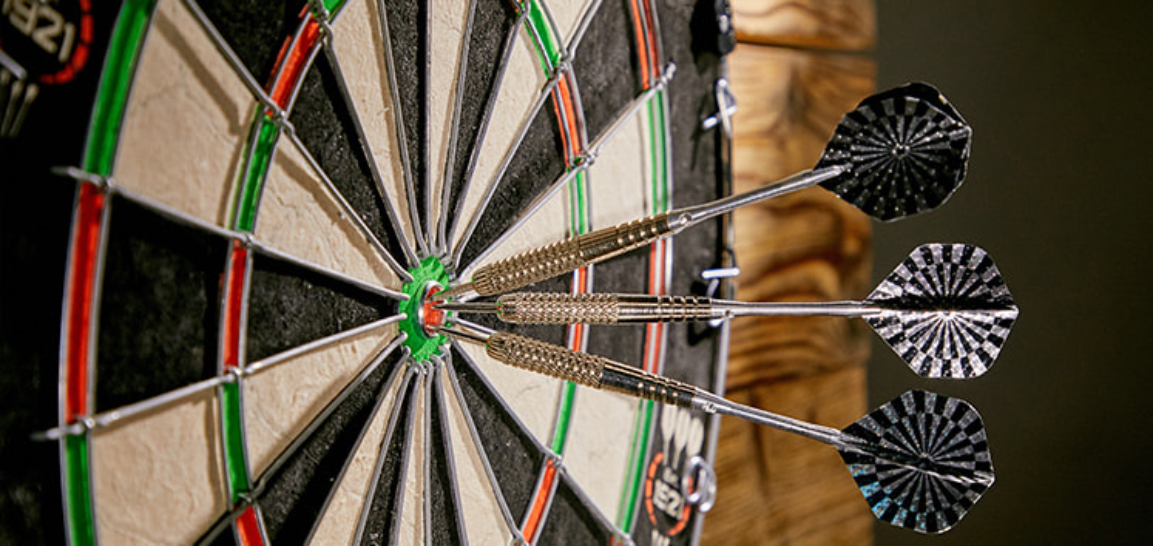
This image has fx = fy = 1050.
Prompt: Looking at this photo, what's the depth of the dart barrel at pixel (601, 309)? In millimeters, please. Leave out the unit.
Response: 227

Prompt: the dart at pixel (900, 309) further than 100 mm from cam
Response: Yes.

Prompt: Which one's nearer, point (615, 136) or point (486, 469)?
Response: point (486, 469)

